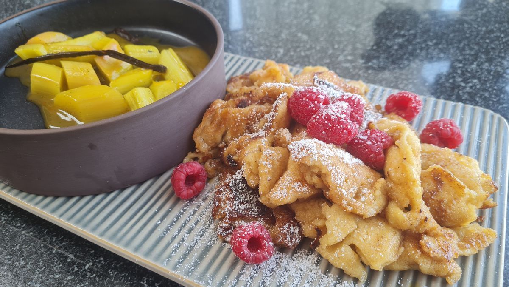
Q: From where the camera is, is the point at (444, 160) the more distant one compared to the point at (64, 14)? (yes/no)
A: no
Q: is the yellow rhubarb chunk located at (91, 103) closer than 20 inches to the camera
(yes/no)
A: yes
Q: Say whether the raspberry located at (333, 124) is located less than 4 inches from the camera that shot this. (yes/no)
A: no
